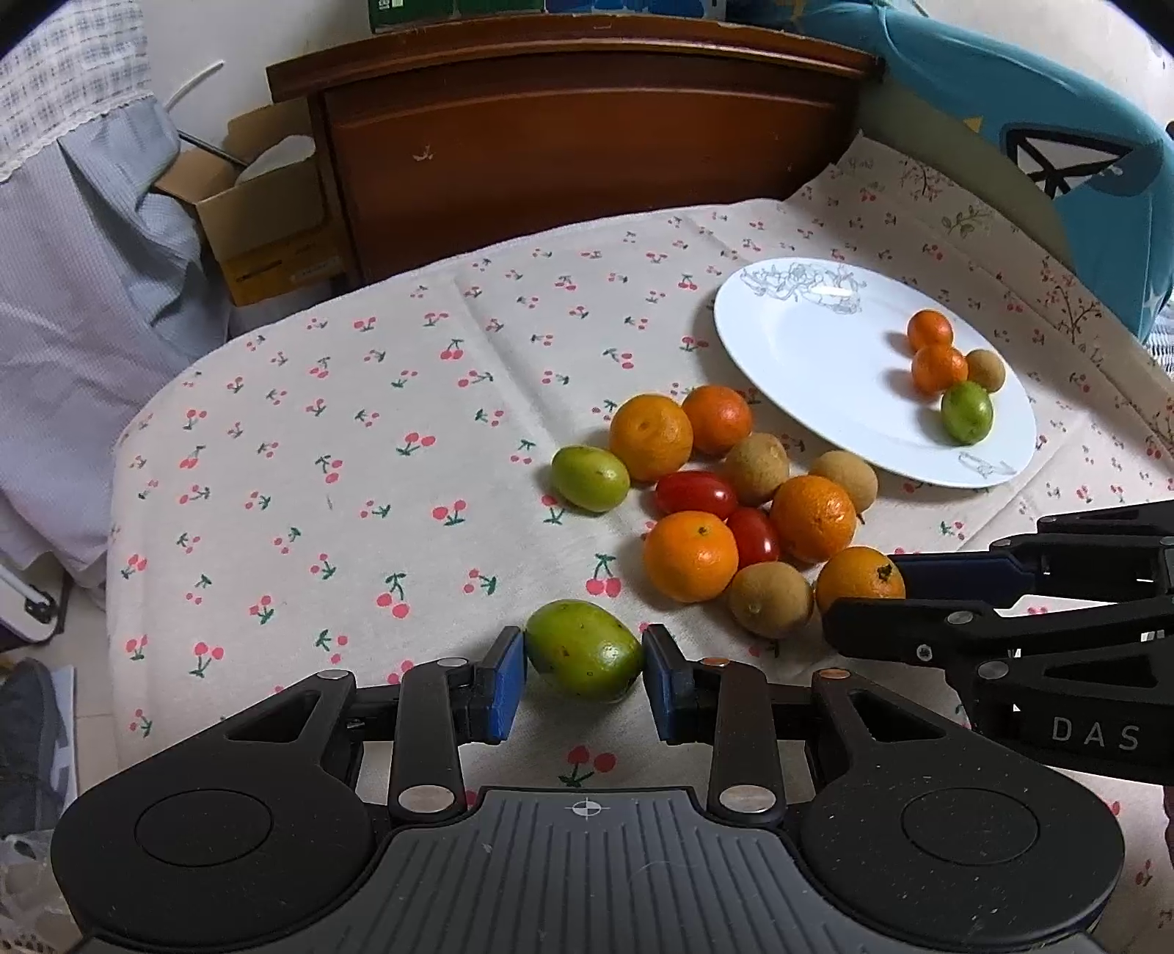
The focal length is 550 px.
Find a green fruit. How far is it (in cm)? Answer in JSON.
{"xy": [577, 643], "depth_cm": 14.3}
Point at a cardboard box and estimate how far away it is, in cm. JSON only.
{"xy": [271, 233], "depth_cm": 41.5}
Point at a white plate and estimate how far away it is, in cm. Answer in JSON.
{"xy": [813, 329], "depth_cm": 29.6}
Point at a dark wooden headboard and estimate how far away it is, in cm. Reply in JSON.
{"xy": [458, 133], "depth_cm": 31.5}
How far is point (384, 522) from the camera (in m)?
0.214
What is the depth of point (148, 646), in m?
0.170
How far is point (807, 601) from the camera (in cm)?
17.3
